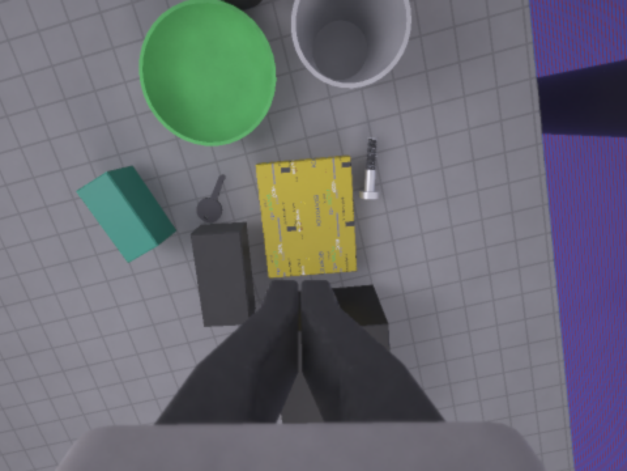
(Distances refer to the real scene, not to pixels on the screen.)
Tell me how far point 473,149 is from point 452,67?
3.02 inches

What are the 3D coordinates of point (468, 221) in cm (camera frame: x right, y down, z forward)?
(15.2, -1.4, 40.0)

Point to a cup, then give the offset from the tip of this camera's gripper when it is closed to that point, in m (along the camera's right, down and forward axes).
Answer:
(350, 38), offset (0.037, -0.197, 0.217)

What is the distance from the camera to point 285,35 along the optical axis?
1.160ft

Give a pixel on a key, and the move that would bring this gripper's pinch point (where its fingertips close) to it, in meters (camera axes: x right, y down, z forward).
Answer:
(210, 204), offset (-0.096, -0.056, 0.256)

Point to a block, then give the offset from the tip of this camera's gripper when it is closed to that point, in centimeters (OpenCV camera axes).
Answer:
(224, 274), offset (-7.9, 1.0, 23.8)

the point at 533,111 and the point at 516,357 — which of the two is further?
the point at 516,357

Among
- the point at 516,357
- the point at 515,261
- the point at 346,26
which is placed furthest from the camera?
the point at 516,357

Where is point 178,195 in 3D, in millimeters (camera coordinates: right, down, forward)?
(-133, -39, 390)

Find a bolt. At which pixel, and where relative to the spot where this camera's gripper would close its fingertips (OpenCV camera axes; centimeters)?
(370, 172), offset (5.7, -8.4, 23.8)

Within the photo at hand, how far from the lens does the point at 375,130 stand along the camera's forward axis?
14.80 inches

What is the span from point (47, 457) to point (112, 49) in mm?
469

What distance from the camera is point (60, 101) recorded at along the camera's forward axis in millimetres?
366

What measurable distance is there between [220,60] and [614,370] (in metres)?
1.771

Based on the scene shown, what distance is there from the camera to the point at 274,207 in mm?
373

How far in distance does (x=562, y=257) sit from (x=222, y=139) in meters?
1.388

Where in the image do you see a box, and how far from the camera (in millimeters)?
(307, 216), 375 millimeters

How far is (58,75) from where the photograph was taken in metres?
0.360

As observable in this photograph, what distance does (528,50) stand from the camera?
1.179ft

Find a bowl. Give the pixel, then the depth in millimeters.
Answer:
(207,72), 357 millimeters

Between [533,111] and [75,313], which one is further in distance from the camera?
[75,313]

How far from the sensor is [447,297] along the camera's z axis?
0.422 metres

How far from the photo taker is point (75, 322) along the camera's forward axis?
0.426 m
